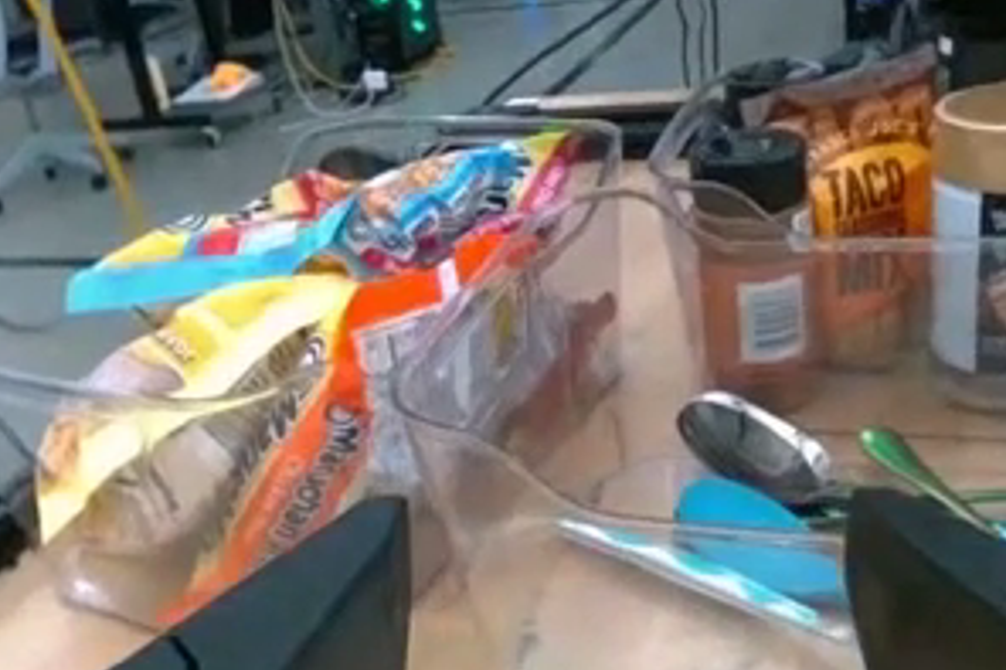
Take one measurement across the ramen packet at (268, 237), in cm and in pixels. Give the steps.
Actual span: about 17.4 cm
Endpoints: (93, 266), (566, 188)
Span in pixels = sqrt((566 - 93)^2 + (266 - 188)^2) = 479 px
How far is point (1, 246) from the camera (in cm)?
345.0
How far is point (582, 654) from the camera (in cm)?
33.3
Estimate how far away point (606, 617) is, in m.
0.345
